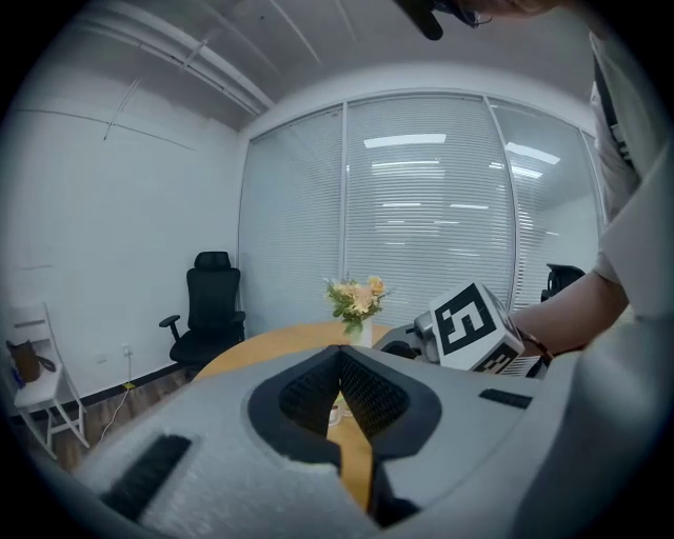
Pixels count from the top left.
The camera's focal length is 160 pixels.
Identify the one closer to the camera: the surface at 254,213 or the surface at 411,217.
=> The surface at 411,217.
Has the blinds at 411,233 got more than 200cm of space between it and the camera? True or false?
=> False.
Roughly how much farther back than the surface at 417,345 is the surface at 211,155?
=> 100.8cm.
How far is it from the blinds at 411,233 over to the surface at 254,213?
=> 132.7cm.
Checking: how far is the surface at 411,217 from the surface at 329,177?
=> 63.4cm.
